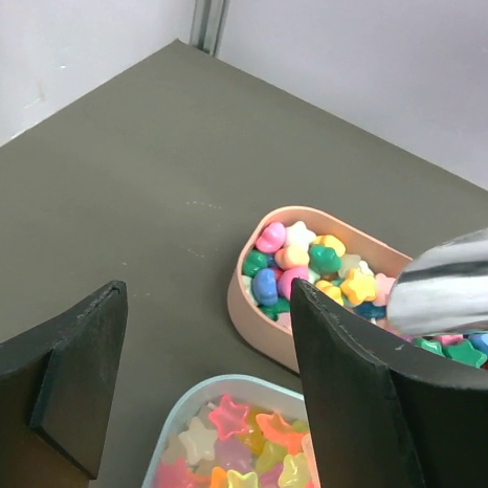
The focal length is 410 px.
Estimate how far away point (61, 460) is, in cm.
8.6
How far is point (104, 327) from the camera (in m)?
0.119
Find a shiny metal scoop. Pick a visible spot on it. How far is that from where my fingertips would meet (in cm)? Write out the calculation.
Where the fingertips would meet: at (206, 290), depth ≈ 14.9 cm
Shiny metal scoop: at (472, 281), depth ≈ 20.2 cm
Forward = object depth - fingertip depth = 20.2 - 14.9 = 5.3 cm
Right of the fingertips ≈ 13.3 cm
Down from the fingertips ≈ 0.3 cm
Distance = √(forward² + right² + down²) = √(5.3² + 13.3² + 0.3²) = 14.3 cm
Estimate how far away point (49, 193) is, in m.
0.313
